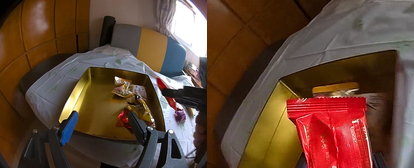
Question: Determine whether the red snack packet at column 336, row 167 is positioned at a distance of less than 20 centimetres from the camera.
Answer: yes

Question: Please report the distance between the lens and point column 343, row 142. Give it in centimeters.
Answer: ~10.2 centimetres

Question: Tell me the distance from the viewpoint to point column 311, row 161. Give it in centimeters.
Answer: ~9.9 centimetres

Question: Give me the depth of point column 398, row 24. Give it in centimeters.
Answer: ~33.3 centimetres

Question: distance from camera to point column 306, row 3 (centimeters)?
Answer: ~122.6 centimetres

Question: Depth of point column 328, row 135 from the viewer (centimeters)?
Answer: ~10.6 centimetres

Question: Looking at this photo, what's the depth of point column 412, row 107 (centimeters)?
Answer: ~20.7 centimetres

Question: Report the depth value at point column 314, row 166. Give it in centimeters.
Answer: ~9.6 centimetres

